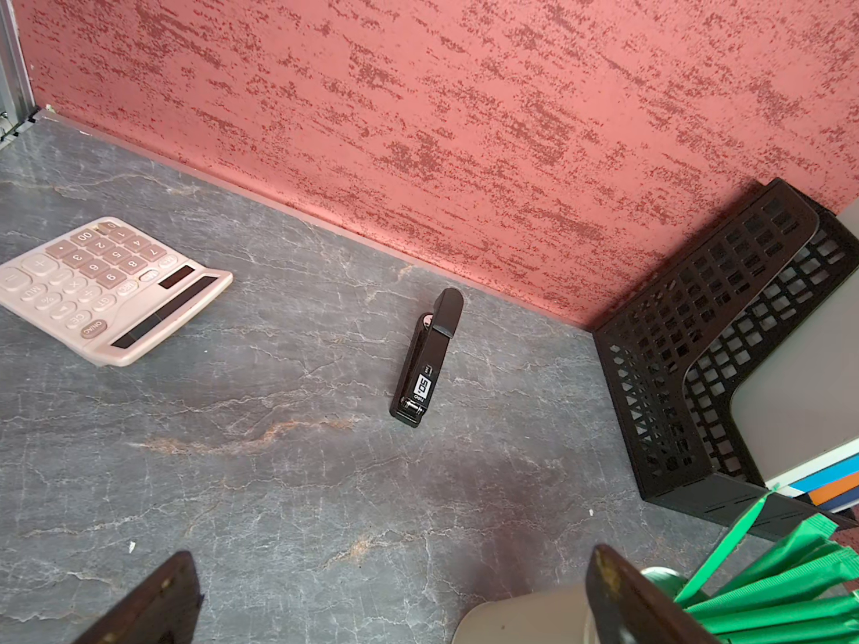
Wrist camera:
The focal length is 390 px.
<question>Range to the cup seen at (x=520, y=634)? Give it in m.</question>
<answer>About 0.233 metres.</answer>
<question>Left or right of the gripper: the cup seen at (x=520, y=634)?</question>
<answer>I'm going with right.</answer>
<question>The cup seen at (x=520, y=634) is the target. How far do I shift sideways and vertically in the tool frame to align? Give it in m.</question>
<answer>Shift 0.077 metres to the right and 0.161 metres down.</answer>
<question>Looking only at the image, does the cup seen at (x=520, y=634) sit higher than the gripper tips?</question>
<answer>No.</answer>
